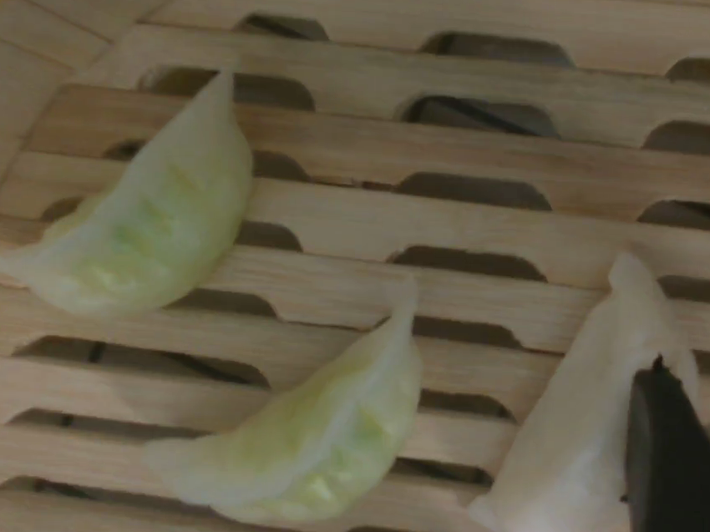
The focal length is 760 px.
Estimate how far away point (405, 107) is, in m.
0.153
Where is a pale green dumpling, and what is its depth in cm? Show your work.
Position in the image: (119, 259)
Edge pixels: (50, 302), (249, 148)
Span in pixels = √((249 − 50)² + (302 − 148)²) = 252 px
Real span ≈ 4.6 cm
Depth = focal length × real span ÷ span in pixels = 760 × 4.6 ÷ 252 = 13.9 cm
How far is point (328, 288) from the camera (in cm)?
15.4
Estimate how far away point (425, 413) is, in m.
0.150
